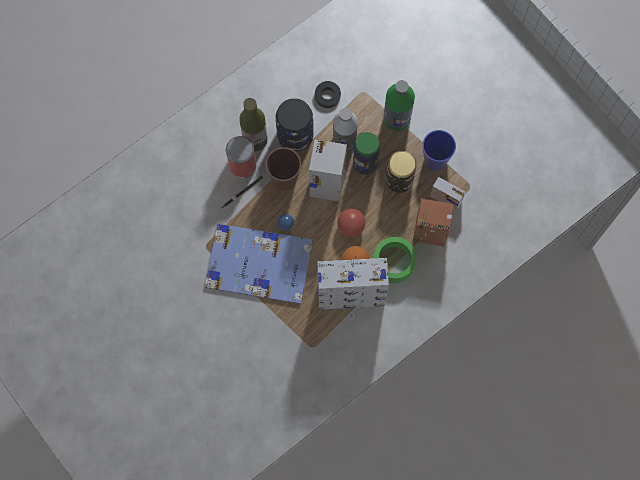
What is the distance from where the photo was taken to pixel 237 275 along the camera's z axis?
2.923m

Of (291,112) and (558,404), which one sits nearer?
(291,112)

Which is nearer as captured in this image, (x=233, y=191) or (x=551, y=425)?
(x=233, y=191)

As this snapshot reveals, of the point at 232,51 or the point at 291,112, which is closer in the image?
the point at 291,112

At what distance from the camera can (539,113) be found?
9.979ft

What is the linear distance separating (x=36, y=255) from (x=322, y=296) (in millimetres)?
701

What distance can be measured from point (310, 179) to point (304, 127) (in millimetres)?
126

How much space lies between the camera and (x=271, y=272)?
2.924m

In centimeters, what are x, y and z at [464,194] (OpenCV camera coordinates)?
(33.8, -10.6, 292.0)

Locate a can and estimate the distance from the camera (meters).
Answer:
[241,156], 2.885 meters

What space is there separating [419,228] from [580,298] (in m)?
1.050

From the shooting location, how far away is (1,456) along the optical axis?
3.596m

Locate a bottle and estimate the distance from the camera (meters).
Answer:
[345,127], 2.891 meters

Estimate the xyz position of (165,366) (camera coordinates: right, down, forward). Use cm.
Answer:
(-35.6, 29.2, 287.6)

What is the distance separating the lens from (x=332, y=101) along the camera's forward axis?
303.1 cm

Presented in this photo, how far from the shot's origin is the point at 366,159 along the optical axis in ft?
9.478

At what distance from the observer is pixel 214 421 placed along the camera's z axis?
9.322ft

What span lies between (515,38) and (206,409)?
1.184m

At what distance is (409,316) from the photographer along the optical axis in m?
2.906
